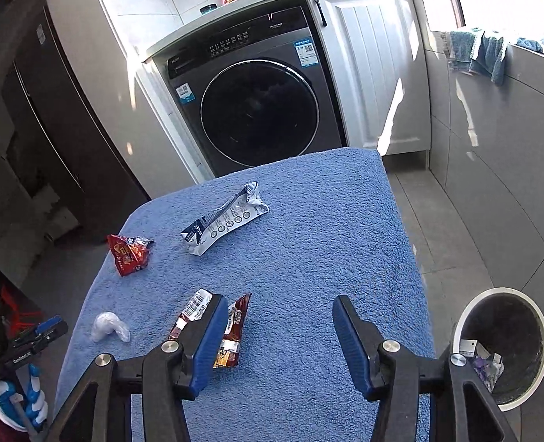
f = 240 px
I'd like the distance from the camera to the round white bin near (468, 319). No need to be exact. -> ~31 centimeters.
distance from camera to the surface at (388, 363)? No need to be exact. -> ~6 centimeters.
Of the surface at (260, 244) and the surface at (411, 85), which is a longer way from the camera? -> The surface at (411, 85).
Which one is closer to the lens, the surface at (485, 214) or the surface at (219, 145), in this image? -> The surface at (485, 214).
From the camera's viewpoint, is the surface at (373, 226) closer in than the surface at (197, 165)? Yes or no? -> Yes.
how far is the surface at (411, 85) from the round white bin near (468, 319) in real life
No need to be exact. -> ~88 centimeters.
